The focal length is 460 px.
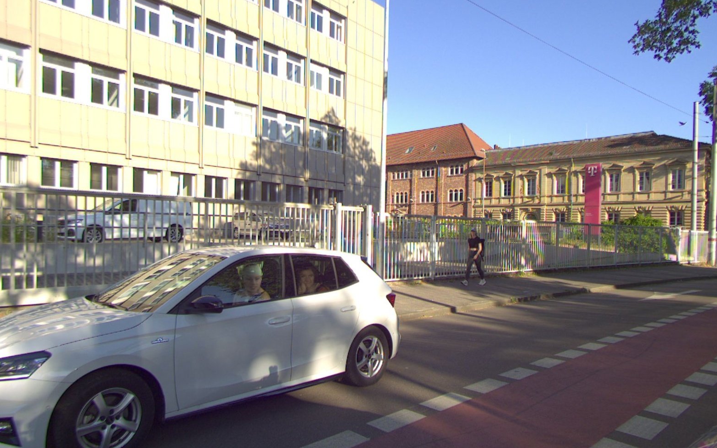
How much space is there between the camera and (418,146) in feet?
232

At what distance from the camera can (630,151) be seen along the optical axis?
5111cm

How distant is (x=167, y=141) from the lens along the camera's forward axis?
27.3 m

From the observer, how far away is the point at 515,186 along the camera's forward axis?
59203 mm

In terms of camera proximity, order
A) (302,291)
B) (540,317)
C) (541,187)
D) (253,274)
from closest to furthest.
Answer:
(253,274), (302,291), (540,317), (541,187)

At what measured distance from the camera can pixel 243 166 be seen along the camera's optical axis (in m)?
31.4

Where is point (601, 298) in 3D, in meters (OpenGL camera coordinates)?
(6.14, -1.83, -12.04)

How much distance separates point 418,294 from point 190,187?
74.1 ft

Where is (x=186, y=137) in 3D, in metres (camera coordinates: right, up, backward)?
(-10.93, 5.24, -28.23)

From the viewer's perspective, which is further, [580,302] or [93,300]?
[580,302]

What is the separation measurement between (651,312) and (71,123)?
26.0 meters

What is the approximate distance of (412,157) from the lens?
226 feet

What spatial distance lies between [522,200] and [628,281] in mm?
44281

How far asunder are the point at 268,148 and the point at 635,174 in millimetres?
39952

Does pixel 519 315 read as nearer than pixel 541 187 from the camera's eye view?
Yes

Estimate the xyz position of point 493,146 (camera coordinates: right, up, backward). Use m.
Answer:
(20.04, 11.19, -70.55)

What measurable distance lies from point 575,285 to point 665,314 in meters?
4.71

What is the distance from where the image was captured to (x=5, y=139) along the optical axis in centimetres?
2087

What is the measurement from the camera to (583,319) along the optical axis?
8790 millimetres

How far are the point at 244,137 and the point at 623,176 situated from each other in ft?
137

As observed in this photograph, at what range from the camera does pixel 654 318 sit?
9.02 meters

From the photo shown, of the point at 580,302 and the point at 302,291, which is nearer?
the point at 302,291

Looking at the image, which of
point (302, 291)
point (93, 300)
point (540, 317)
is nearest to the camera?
point (93, 300)
